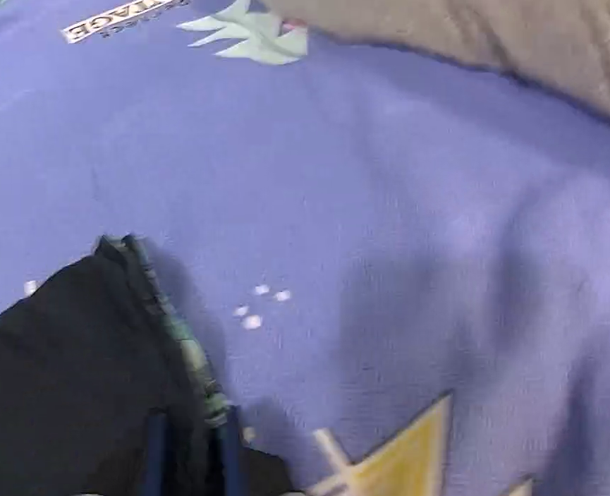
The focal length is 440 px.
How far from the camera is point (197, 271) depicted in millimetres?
180

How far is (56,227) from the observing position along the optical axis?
0.21 metres

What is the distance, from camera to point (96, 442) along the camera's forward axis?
12.3 centimetres

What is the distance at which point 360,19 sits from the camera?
30.2 centimetres

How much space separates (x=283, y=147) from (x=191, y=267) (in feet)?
0.28

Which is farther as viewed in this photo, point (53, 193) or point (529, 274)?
point (53, 193)

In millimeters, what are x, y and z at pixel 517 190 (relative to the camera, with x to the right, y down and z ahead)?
(97, -28, 179)

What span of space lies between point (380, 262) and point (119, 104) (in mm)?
231

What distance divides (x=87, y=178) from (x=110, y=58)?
0.574 ft

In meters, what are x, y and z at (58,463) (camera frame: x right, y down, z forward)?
(-0.082, 0.073, 0.117)

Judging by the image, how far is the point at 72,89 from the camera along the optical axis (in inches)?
12.43

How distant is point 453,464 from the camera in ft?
0.33

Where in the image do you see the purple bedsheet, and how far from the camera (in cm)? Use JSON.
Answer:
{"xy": [346, 168], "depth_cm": 21.0}

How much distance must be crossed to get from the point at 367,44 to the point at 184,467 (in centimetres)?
30.4

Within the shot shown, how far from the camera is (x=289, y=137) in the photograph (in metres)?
0.23

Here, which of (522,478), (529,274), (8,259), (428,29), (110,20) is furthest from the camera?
(110,20)

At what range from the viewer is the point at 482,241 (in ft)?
0.53

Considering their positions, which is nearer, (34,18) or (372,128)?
(372,128)
